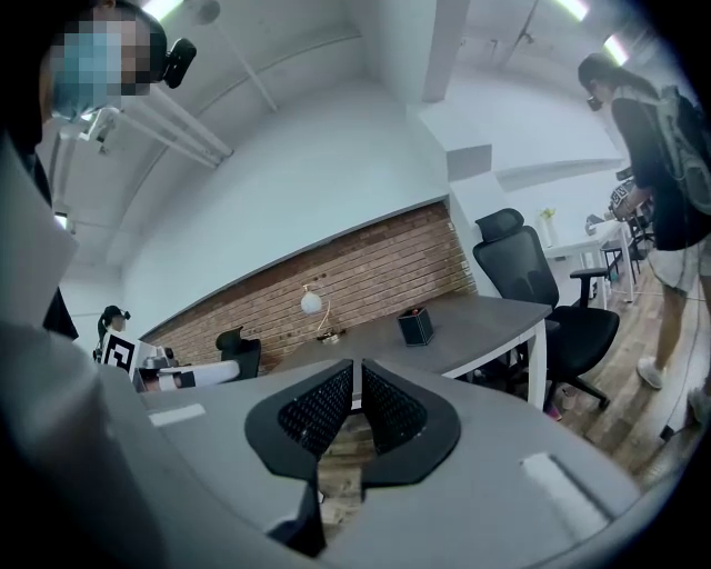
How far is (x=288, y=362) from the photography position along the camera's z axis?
0.857 m

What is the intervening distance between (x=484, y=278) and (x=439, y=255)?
35.5cm

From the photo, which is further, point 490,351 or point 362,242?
point 362,242

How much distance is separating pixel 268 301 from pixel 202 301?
3.036ft

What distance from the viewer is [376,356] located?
0.612m

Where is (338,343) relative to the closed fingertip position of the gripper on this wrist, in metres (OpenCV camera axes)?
(-0.097, 0.326, 0.820)

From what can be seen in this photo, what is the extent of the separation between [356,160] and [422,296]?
1.117 meters

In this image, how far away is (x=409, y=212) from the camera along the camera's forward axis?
1171 mm

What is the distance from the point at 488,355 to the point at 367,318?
89.9 centimetres

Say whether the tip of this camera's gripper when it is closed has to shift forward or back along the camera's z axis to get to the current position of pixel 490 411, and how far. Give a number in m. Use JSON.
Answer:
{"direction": "back", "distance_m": 0.064}

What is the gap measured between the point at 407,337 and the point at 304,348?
76.5 cm

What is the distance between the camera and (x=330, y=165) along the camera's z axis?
1.121m

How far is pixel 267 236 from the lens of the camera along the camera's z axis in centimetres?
117.1

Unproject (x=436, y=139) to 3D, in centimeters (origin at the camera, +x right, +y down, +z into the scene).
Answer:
(50.5, -88.2, 82.0)

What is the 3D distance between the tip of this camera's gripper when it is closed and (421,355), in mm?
482

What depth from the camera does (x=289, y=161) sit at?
3.819 ft

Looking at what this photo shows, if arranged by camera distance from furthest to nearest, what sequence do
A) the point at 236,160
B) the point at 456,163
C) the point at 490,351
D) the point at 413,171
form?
the point at 236,160, the point at 413,171, the point at 456,163, the point at 490,351

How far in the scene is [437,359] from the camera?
43.3 centimetres

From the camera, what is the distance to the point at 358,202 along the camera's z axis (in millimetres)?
1090

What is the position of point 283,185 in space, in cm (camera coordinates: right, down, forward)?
(-57.3, -73.9, 116.3)

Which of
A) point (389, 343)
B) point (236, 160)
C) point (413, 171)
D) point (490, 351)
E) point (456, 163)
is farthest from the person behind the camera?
point (236, 160)

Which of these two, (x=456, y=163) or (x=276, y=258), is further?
(x=276, y=258)

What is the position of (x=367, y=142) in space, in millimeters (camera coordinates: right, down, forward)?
(84, -1054, 1089)

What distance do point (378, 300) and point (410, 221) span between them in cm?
62.9

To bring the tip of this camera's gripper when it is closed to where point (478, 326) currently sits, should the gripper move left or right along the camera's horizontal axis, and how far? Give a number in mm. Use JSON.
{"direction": "right", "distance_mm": 434}

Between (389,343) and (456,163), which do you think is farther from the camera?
(456,163)

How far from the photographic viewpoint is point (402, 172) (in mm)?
1055
